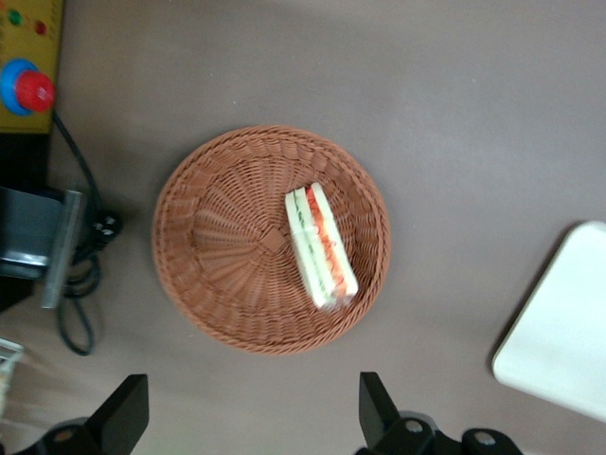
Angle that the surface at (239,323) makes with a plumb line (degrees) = 35 deg
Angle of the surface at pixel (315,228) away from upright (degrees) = 50 deg
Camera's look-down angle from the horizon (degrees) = 76 deg
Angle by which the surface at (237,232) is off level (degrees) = 4 deg
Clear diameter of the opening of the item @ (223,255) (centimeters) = 27.2 cm
